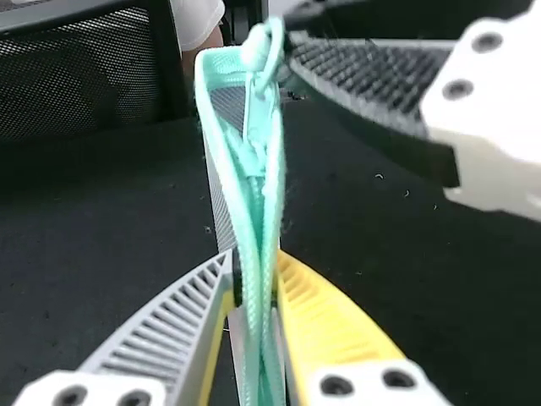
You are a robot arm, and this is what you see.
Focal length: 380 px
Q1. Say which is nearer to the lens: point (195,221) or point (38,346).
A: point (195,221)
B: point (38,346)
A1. B

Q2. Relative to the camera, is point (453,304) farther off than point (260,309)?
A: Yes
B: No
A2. A

